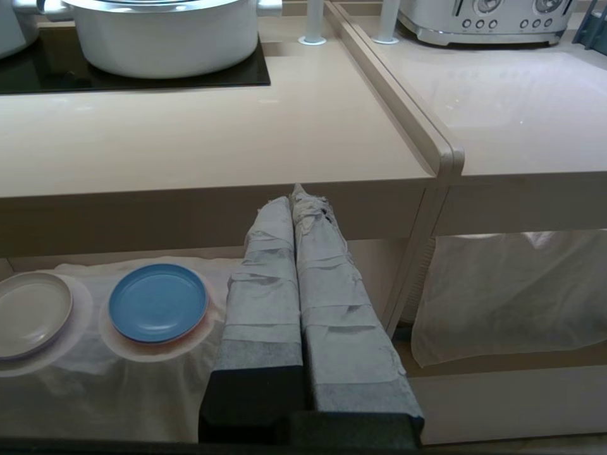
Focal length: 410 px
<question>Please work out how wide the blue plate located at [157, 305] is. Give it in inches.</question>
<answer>7.8 in or so.</answer>
